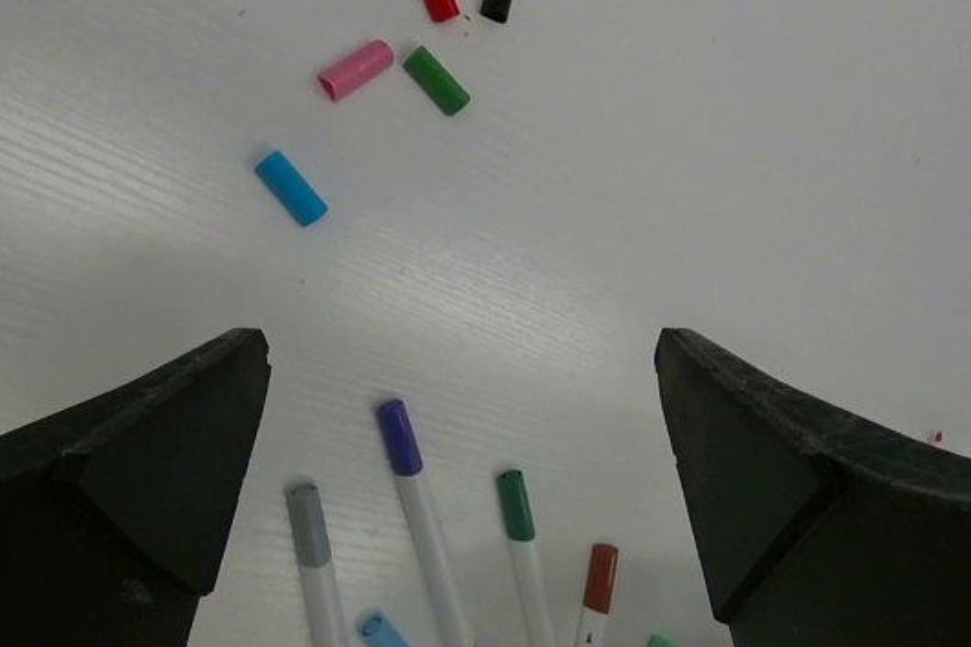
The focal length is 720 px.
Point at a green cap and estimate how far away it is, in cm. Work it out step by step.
Pixel: (513, 499)
Edges: (509, 472), (523, 542)
Apparent size = sqrt((523 - 509)^2 + (542 - 472)^2) = 71 px
Real size: about 3.3 cm
Depth = focal length * real size / apparent size = 720 * 3.3 / 71 = 33.5 cm
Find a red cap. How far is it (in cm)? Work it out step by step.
Pixel: (603, 556)
Edges: (596, 610), (606, 545)
Apparent size = sqrt((606 - 596)^2 + (610 - 545)^2) = 66 px
Real size: about 3.1 cm
Depth = focal length * real size / apparent size = 720 * 3.1 / 66 = 33.8 cm
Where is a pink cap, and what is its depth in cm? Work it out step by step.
Pixel: (370, 59)
Edges: (324, 90), (388, 47)
Apparent size = sqrt((388 - 324)^2 + (90 - 47)^2) = 77 px
Real size: about 3.2 cm
Depth = focal length * real size / apparent size = 720 * 3.2 / 77 = 29.9 cm
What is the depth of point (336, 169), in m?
0.289
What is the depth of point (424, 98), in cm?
30.5
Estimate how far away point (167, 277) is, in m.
0.262
